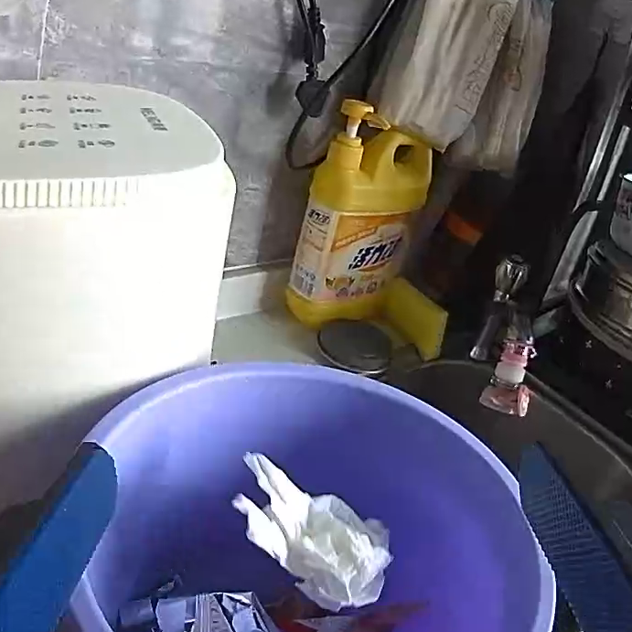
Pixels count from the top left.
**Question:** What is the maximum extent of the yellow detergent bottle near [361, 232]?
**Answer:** It's 23.0cm long.

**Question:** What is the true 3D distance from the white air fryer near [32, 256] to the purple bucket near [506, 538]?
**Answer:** Around 23.1cm.

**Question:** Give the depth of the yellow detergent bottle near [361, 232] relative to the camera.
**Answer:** About 57.1cm.

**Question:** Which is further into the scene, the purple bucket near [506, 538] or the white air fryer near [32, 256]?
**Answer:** The purple bucket, by depth.

